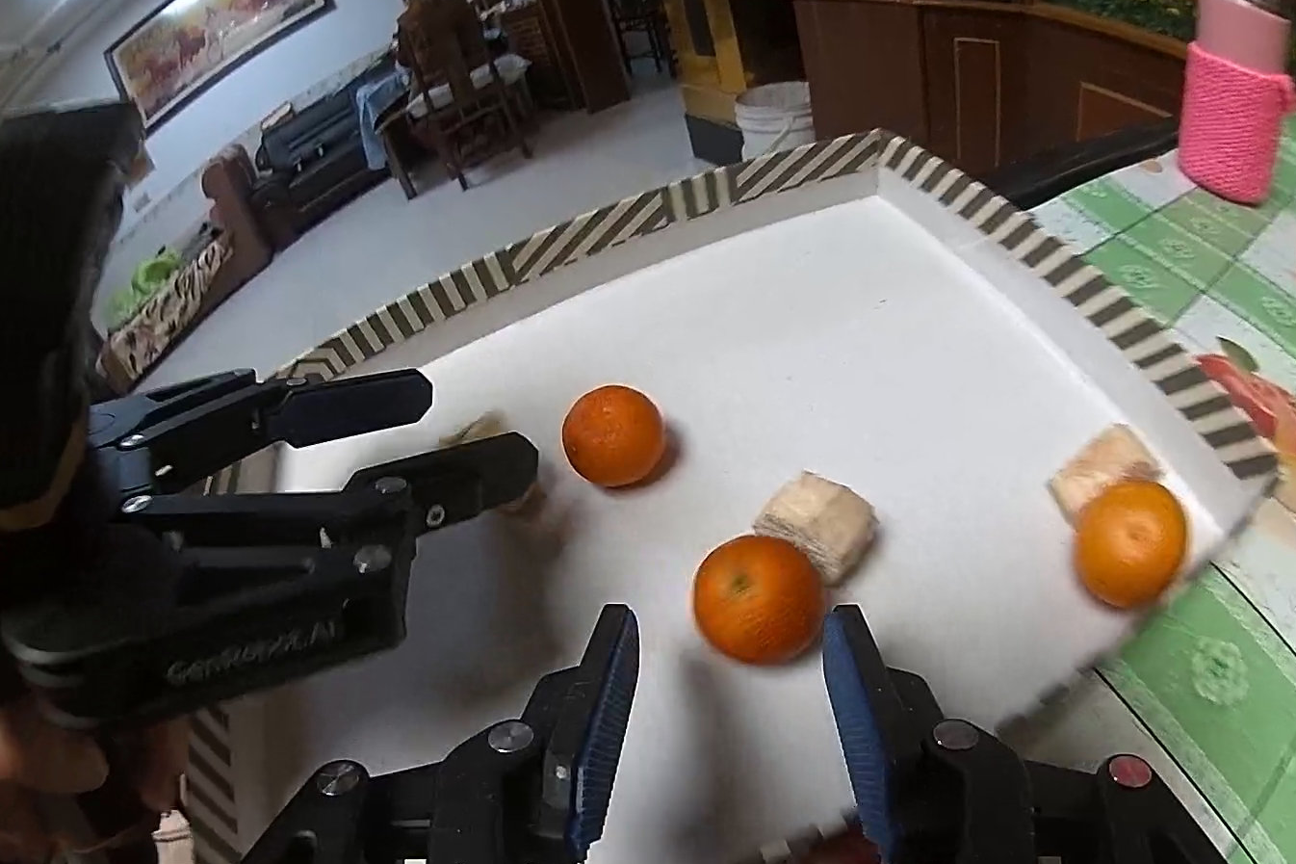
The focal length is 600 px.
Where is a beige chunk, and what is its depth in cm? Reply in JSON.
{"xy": [817, 526], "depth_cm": 14.2}
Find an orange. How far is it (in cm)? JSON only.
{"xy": [758, 598], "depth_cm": 12.6}
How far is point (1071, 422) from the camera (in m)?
0.174
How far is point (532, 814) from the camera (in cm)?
6.7
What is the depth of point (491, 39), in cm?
261.4
